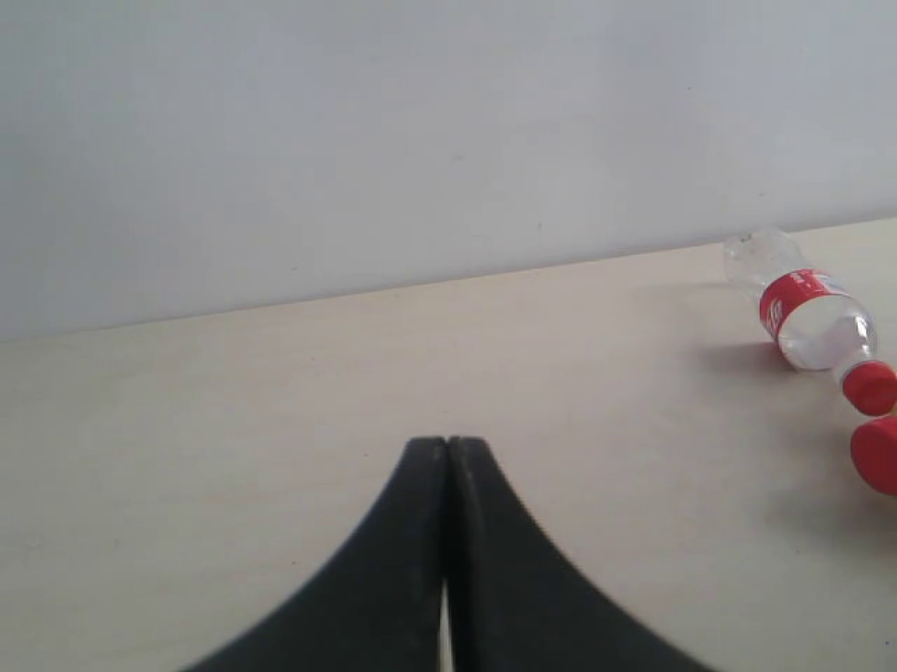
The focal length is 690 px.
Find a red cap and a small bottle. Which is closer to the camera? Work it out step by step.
Red cap: pixel (879, 454), depth ~ 37.6 cm
Small bottle: pixel (813, 315), depth ~ 48.3 cm
Compare the depths: 37.6 < 48.3
Closer to the camera: red cap
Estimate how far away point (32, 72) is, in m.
0.56
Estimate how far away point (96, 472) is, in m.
0.47
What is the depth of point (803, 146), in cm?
71.8
